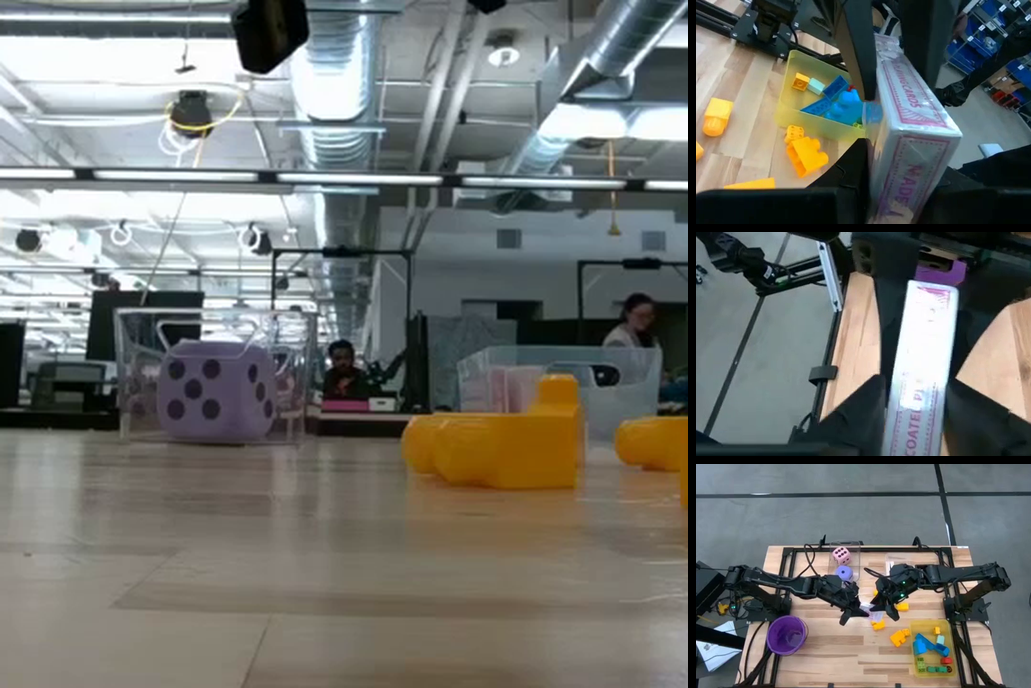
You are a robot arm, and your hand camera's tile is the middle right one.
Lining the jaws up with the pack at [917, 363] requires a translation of 0.000 metres to the right and 0.012 metres up.
